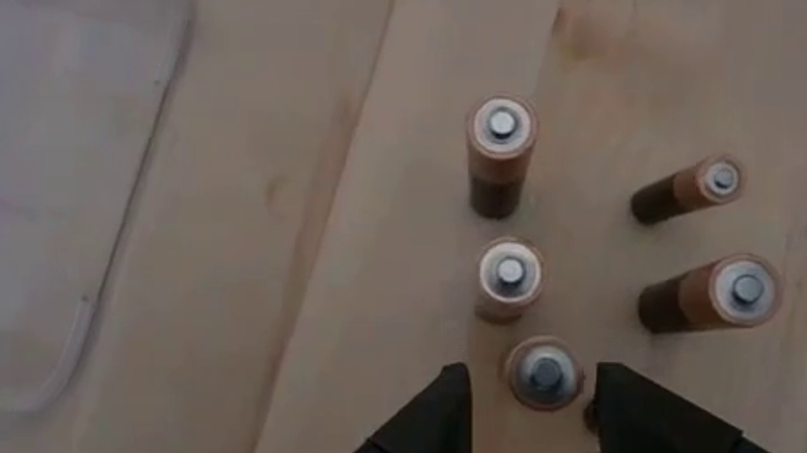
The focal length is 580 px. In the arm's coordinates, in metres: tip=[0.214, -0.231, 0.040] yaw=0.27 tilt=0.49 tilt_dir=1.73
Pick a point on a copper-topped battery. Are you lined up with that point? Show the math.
Copper-topped battery: pixel (704, 186)
Where the gripper would land: (525, 392)
Gap right in the image: about 0.036 m
Gap up in the image: about 0.041 m
Image right, in the arm's axes = (cos(yaw), sin(yaw)) = (cos(0.27), sin(0.27)) = (0.964, 0.267)
Image up, in the arm's axes = (-sin(yaw), cos(yaw)) = (-0.267, 0.964)
Move = gap right * image right + gap up * image up = 0.036 * (0.964, 0.267) + 0.041 * (-0.267, 0.964) = (0.024, 0.049) m
Target = tip + move = (0.214, -0.231) + (0.024, 0.049) = (0.238, -0.182) m
Length of the move = sqrt(0.024^2 + 0.049^2) = 0.055 m
Lined up (within 0.02 m)? 0.055 >= 0.02, so no
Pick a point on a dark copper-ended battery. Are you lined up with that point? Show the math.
Dark copper-ended battery: pixel (723, 295)
Where the gripper would land: (525, 392)
Gap right in the image: about 0.036 m
Gap up in the image: about 0.018 m
Image right, in the arm's axes = (cos(yaw), sin(yaw)) = (cos(0.27), sin(0.27)) = (0.964, 0.267)
Image up, in the arm's axes = (-sin(yaw), cos(yaw)) = (-0.267, 0.964)
Move = gap right * image right + gap up * image up = 0.036 * (0.964, 0.267) + 0.018 * (-0.267, 0.964) = (0.030, 0.027) m
Target = tip + move = (0.214, -0.231) + (0.030, 0.027) = (0.244, -0.204) m
Length of the move = sqrt(0.030^2 + 0.027^2) = 0.040 m
Lined up (within 0.02 m)? 0.040 >= 0.02, so no
